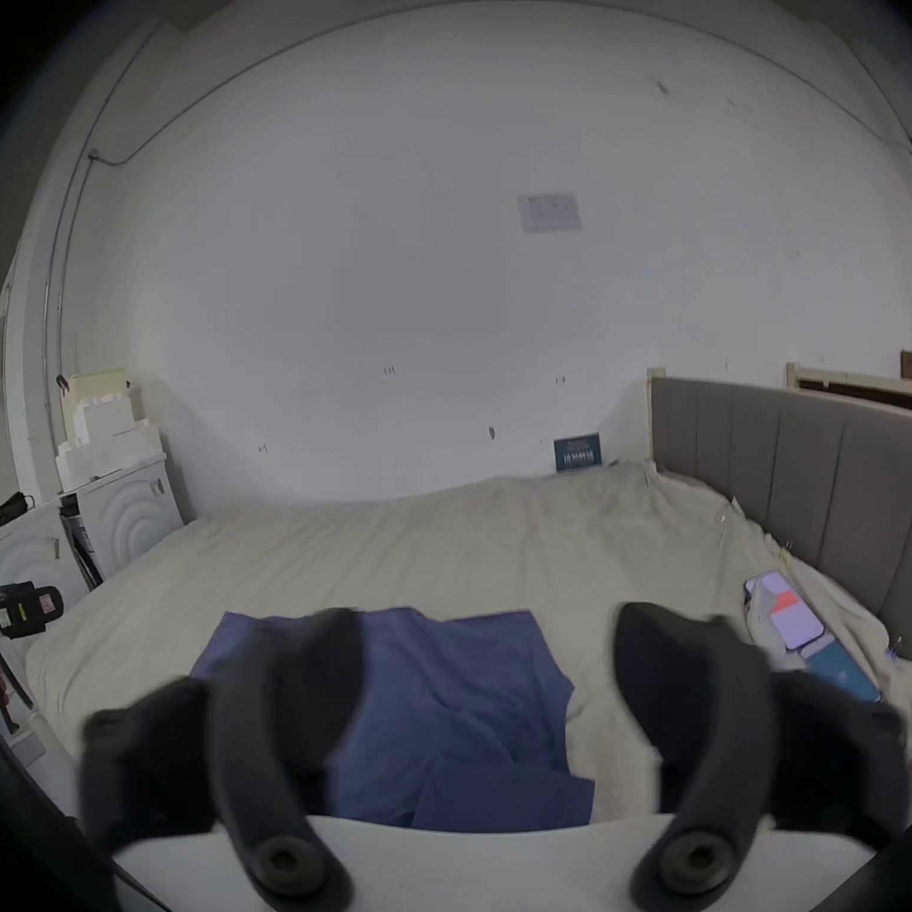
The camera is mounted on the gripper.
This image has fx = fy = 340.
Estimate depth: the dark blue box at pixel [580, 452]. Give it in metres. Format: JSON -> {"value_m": 1.256}
